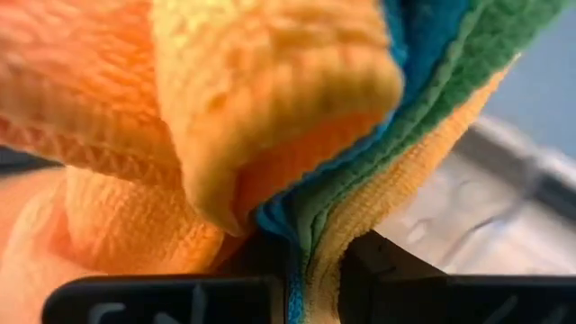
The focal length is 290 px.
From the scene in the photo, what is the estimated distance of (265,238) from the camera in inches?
2.94

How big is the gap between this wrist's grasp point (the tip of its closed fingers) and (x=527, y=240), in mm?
222

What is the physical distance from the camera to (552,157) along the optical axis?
235 millimetres

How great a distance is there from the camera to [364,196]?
0.075 meters

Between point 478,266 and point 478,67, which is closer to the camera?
point 478,67

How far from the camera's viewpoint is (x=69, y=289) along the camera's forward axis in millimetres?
35

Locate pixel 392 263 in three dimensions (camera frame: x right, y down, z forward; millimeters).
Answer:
(23, 22, 63)

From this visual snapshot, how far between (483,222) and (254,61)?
261 millimetres

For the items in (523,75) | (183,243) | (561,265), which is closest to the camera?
(183,243)

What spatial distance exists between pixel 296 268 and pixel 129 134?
5.5 cm

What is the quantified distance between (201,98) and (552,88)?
31.6cm

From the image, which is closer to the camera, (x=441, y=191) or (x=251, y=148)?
(x=251, y=148)

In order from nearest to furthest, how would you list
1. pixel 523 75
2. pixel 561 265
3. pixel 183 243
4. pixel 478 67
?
1. pixel 478 67
2. pixel 183 243
3. pixel 561 265
4. pixel 523 75

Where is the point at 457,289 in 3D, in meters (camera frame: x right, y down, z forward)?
(0.022, 0.016, 0.036)

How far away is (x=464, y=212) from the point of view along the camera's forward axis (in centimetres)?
24.9

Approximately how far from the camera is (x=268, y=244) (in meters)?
0.072

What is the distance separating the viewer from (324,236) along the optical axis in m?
0.077

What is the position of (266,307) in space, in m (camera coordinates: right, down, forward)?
(-0.002, 0.018, 0.037)

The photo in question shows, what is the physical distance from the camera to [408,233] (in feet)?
0.851

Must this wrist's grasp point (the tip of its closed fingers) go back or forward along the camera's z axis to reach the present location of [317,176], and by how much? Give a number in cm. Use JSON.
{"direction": "back", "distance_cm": 3.8}

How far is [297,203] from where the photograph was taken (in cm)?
7.6

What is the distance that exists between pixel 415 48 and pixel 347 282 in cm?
5.9

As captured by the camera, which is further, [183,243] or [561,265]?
[561,265]

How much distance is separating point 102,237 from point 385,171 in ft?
0.288

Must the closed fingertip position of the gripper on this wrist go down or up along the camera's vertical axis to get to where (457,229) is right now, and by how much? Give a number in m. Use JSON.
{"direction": "down", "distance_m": 0.038}

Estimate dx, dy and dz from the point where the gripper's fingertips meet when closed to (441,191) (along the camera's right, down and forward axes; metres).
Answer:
(0.128, 0.006, 0.150)

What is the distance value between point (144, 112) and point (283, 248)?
0.158ft
